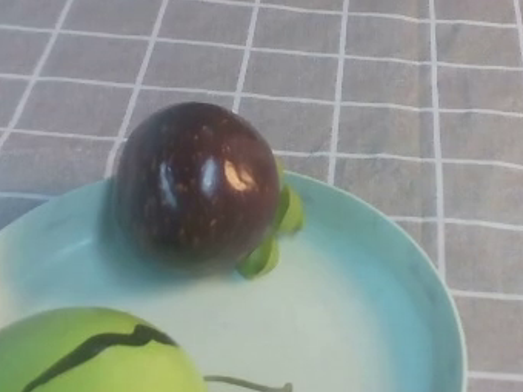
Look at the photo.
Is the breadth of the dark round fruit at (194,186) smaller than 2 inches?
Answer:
No.
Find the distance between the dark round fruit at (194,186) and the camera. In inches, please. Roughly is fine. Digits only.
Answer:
13
